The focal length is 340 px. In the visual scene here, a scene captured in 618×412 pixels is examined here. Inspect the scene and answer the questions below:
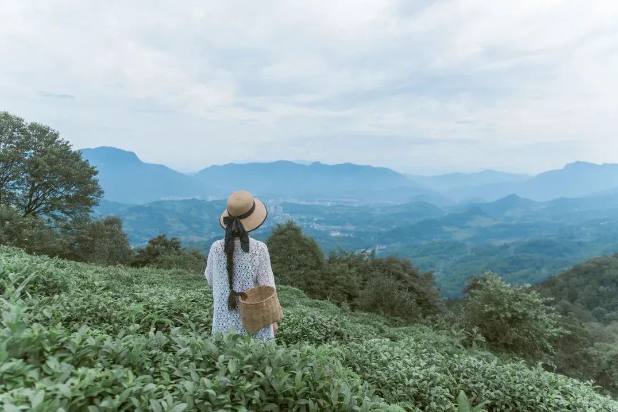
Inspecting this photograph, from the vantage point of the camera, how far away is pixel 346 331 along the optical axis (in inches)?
250

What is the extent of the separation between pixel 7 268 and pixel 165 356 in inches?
111

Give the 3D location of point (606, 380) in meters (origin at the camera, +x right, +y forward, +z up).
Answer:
(19.72, 22.39, -11.59)

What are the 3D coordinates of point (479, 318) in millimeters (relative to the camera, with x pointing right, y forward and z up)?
(8424, 16686, -5601)

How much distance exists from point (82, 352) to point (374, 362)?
362cm

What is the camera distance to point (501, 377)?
4.80 meters

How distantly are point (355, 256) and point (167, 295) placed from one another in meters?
32.7

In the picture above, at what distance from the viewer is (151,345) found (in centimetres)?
240

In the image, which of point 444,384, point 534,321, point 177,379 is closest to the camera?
point 177,379

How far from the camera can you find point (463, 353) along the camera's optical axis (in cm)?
674

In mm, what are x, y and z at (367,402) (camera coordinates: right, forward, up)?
(408, 2335, -1365)

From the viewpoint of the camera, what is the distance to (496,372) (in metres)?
5.01

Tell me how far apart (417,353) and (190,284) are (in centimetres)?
819

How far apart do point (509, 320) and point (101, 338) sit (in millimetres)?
18454

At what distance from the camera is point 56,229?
1999 cm

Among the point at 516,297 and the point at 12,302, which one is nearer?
the point at 12,302

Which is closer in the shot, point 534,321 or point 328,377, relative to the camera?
point 328,377

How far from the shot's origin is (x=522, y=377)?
16.5ft

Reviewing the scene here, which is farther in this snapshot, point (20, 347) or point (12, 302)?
point (12, 302)

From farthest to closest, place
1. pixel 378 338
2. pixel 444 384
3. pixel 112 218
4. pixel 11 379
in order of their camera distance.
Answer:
pixel 112 218 → pixel 378 338 → pixel 444 384 → pixel 11 379

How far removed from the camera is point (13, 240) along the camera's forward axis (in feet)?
49.0

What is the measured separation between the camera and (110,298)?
4.26 metres

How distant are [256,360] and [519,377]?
454 centimetres
